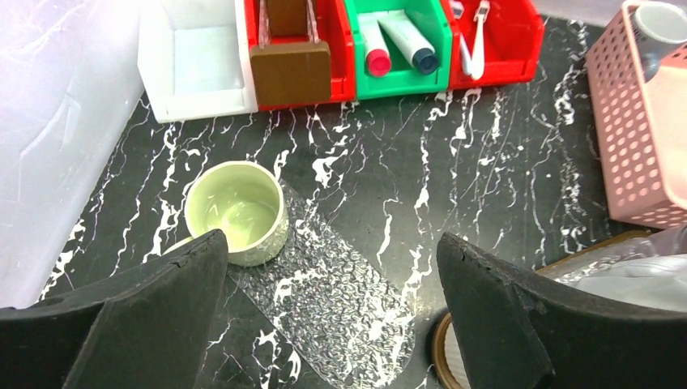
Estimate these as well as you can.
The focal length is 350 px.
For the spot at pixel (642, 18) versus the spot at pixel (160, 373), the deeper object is the spot at pixel (642, 18).
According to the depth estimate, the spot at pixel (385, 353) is 35.8 cm from the camera.
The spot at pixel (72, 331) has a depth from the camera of 6.2 cm.
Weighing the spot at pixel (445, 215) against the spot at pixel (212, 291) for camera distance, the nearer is the spot at pixel (212, 291).
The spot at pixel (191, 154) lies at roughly 43.0 cm from the camera.
